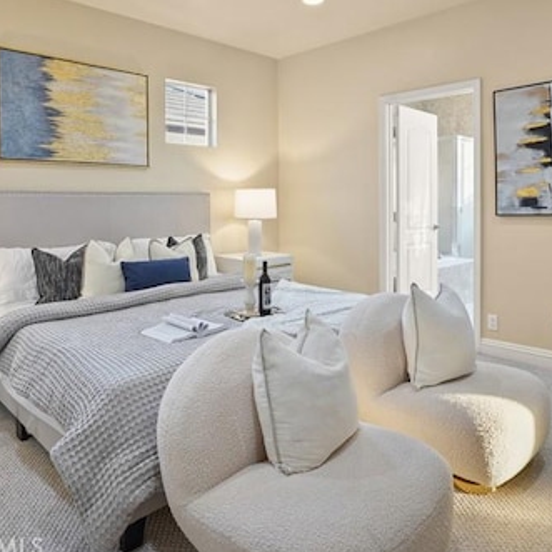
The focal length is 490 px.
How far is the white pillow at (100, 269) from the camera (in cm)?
324.0
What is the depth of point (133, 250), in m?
3.641
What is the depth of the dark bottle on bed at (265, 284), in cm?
265.8
